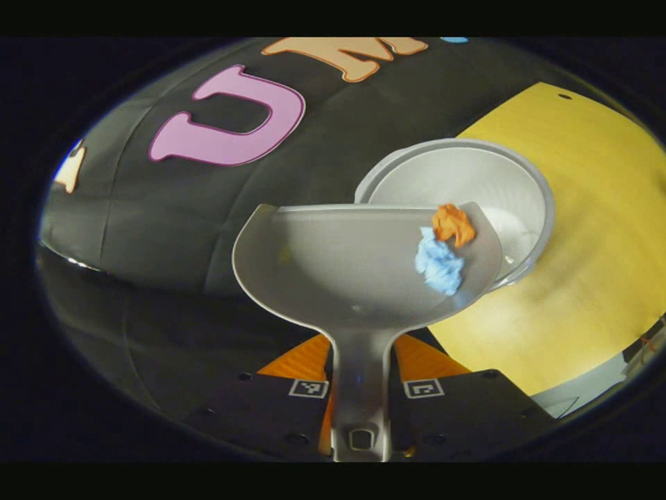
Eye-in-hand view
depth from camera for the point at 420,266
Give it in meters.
0.144

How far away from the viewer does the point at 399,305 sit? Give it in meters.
0.132

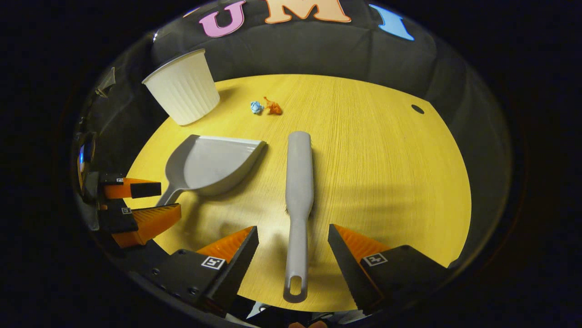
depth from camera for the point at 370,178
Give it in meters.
0.229

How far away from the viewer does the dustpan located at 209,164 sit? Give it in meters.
0.281

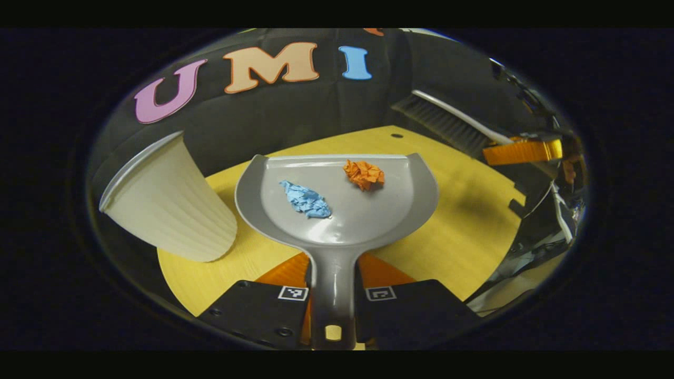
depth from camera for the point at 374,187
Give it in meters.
0.162

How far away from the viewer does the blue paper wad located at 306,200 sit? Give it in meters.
0.155

